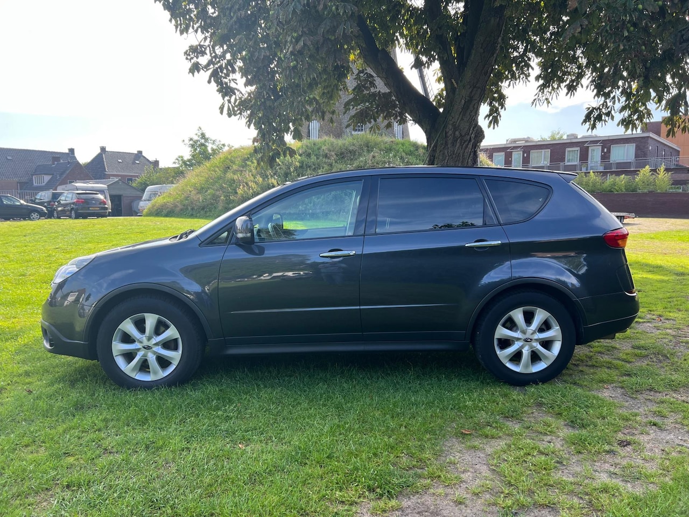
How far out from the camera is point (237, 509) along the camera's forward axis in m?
2.61

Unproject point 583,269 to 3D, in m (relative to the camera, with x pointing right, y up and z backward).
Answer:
(1.94, -0.09, -4.23)

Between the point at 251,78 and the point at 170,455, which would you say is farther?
the point at 251,78

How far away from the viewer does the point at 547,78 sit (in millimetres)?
10922

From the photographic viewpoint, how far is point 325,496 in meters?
2.74

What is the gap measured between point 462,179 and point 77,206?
28.8 meters

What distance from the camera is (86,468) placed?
3.04 meters

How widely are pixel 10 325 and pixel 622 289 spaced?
22.0 ft

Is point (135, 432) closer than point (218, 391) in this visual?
Yes

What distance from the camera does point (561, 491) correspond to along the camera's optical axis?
108 inches

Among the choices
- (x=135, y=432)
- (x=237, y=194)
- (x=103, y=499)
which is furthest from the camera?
(x=237, y=194)

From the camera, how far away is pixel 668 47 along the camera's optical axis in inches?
236

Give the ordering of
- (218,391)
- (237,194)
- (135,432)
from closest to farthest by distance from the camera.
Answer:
(135,432)
(218,391)
(237,194)

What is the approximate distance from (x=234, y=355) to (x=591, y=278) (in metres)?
2.99

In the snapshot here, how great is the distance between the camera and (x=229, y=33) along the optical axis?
777 cm

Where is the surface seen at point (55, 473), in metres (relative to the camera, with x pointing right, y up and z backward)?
(-1.66, -1.23, -2.98)

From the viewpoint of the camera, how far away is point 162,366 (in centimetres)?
431

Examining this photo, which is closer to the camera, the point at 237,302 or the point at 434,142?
the point at 237,302

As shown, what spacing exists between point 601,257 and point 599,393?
110 cm

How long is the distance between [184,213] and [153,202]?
4.73 m

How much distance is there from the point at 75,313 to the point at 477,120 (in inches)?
261

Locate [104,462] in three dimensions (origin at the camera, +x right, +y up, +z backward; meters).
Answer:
(-1.42, -1.21, -3.07)

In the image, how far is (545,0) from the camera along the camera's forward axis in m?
7.86
